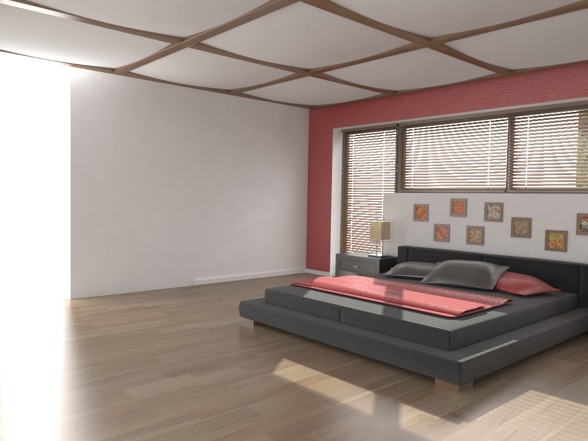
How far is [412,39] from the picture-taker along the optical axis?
13.0 feet

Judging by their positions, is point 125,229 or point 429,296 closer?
point 429,296

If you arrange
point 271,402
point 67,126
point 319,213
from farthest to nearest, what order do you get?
point 319,213 → point 67,126 → point 271,402

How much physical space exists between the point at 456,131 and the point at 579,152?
1.37 metres

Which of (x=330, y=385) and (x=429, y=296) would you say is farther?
(x=429, y=296)

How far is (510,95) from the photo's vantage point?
5267mm

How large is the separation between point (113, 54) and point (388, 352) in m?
3.37

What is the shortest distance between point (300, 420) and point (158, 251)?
12.8ft

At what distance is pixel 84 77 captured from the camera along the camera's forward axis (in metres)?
5.38

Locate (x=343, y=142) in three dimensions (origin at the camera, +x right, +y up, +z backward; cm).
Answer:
(70, 111, -726)

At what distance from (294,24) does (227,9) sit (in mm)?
520

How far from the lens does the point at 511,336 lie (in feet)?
11.5

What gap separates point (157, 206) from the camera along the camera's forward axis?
19.7 ft

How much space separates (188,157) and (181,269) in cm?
137

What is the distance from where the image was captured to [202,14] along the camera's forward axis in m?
3.44

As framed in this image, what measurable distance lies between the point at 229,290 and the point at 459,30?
3787 millimetres

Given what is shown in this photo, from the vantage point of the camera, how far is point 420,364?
3.11m

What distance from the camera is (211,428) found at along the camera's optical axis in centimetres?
245

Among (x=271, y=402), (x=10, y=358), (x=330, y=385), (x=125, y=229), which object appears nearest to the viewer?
(x=271, y=402)

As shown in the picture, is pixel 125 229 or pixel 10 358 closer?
pixel 10 358

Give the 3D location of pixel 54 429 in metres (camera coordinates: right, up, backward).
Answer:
(-1.13, -0.99, -2.40)

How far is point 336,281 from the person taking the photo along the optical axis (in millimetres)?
4670

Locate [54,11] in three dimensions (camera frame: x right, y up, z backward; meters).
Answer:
(-1.65, 1.43, -3.50)
